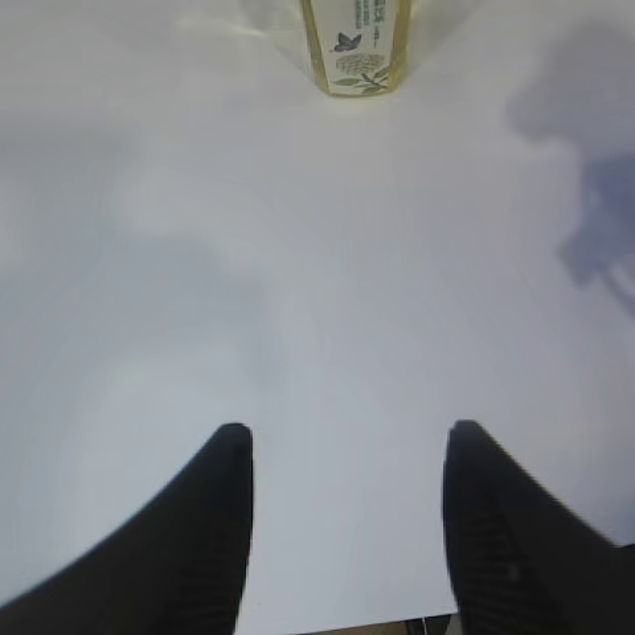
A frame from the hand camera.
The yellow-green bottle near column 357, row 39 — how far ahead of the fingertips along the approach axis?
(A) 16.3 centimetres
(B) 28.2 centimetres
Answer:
B
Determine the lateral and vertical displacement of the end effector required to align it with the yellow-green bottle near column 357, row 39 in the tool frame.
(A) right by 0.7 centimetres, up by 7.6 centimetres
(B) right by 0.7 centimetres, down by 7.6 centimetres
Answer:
A
